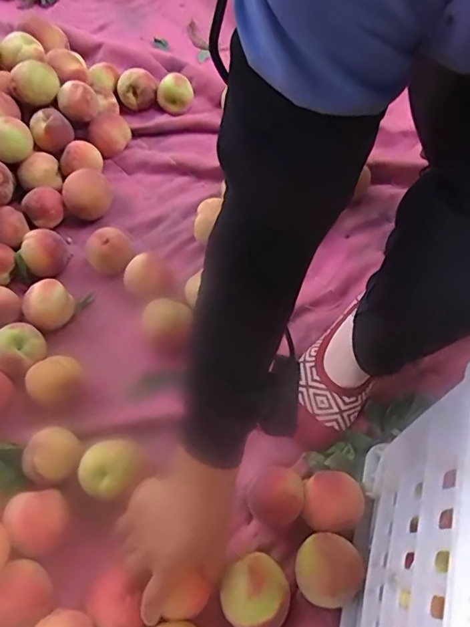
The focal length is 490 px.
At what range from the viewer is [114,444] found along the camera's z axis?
0.550 m

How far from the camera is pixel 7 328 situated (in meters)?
0.599

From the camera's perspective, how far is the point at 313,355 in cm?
60.0

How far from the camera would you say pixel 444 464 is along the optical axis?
35.8 centimetres

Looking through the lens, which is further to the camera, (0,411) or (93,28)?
(93,28)

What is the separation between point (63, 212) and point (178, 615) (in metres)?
0.536

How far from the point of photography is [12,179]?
68.1 centimetres

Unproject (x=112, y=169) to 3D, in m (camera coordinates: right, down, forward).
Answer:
(-0.196, -0.230, 0.781)

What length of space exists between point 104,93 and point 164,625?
749 millimetres

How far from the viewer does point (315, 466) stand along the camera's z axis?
0.559 m

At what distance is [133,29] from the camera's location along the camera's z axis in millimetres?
940

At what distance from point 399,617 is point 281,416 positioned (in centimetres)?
17.5

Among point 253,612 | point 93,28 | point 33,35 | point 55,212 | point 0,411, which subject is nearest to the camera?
point 253,612

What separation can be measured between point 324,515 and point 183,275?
374 millimetres

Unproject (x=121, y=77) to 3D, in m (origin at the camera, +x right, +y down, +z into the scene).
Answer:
(-0.188, -0.388, 0.804)

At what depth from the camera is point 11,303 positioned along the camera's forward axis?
625mm

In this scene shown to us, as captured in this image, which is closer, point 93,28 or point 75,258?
point 75,258

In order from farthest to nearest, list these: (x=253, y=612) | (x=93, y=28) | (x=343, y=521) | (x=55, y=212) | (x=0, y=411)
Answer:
(x=93, y=28), (x=55, y=212), (x=0, y=411), (x=343, y=521), (x=253, y=612)

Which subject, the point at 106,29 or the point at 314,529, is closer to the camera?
the point at 314,529

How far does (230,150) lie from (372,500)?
0.416 meters

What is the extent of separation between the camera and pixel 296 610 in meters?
0.492

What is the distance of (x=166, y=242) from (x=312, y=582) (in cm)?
47.1

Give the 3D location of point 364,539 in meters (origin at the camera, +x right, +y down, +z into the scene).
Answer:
(0.139, 0.242, 0.524)
